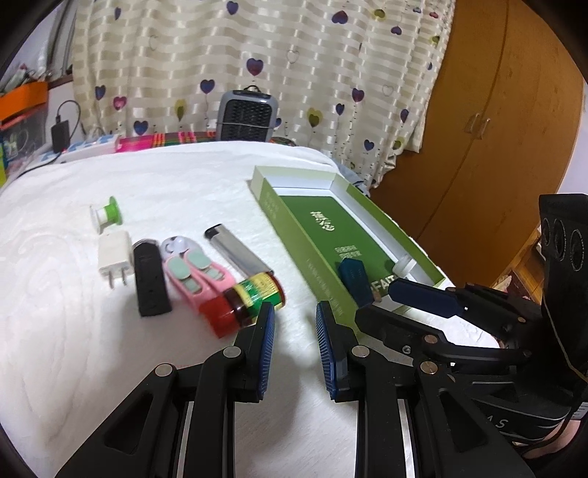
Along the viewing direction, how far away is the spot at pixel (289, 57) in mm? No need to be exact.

546

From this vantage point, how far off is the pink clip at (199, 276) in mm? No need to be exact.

162

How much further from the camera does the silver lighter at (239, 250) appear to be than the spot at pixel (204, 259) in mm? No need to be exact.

31

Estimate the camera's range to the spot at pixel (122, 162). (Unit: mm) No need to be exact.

276

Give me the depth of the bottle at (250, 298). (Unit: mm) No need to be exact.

146

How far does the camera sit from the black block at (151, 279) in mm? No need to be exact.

145

